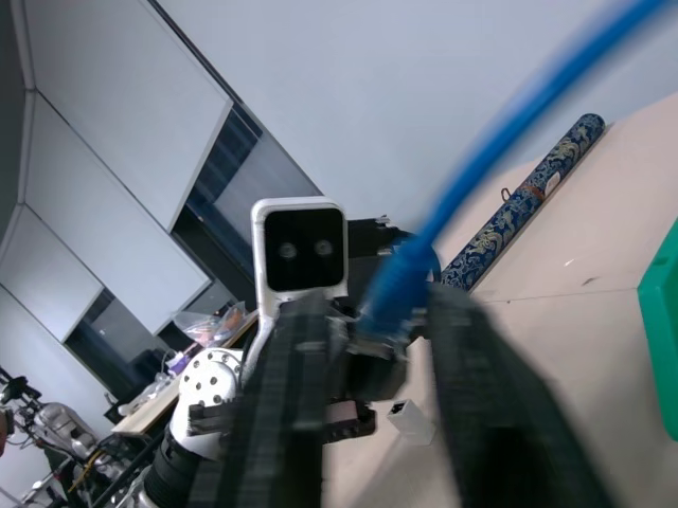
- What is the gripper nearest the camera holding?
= A blue cable with a connector
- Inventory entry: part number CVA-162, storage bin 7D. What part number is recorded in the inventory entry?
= The recorded part number is CVA-162.
- Camera-to-plug at pixel <398, 287> range, in cm? Digits only.
= 9.3
- What depth does the camera see the point at <322, 282> at, in cm? Digits only.
= 21.4
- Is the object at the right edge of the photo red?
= No, the object at the right edge is green.
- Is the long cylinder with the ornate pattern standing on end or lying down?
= Lying down
